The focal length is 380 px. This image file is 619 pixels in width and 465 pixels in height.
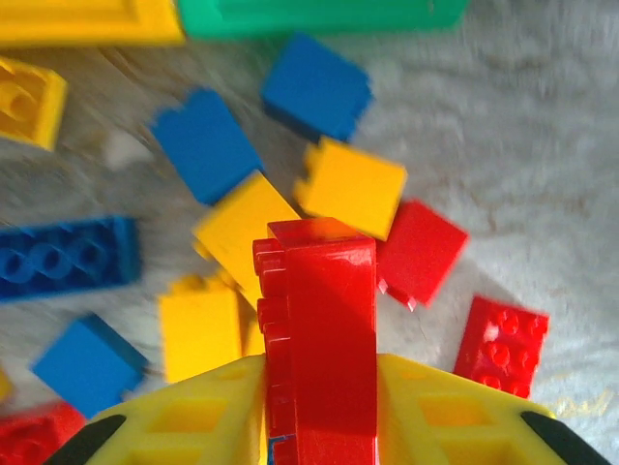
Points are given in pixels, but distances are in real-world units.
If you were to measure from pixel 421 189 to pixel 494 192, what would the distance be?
1.59 inches

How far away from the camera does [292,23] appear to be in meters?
0.153

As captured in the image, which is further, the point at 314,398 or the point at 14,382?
the point at 14,382

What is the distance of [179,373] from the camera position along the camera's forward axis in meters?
0.161

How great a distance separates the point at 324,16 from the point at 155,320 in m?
0.160

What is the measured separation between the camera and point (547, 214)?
204 mm

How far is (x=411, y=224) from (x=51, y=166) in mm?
175

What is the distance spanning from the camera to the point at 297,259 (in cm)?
7.6

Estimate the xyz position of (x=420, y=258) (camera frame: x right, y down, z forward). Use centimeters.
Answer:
(4.7, 1.1, 16.9)

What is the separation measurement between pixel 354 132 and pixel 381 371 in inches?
5.55

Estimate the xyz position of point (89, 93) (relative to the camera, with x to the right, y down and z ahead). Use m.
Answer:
(-0.110, -0.068, 0.184)

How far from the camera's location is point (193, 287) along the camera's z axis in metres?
0.169

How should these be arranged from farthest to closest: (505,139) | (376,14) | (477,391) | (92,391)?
(505,139)
(92,391)
(376,14)
(477,391)

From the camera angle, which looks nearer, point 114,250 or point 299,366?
point 299,366

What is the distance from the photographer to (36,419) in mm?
172

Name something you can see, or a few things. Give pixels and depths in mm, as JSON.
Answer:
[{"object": "red brick", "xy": [324, 291], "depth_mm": 78}]

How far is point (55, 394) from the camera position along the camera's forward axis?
0.614 ft

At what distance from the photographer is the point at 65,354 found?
173 millimetres
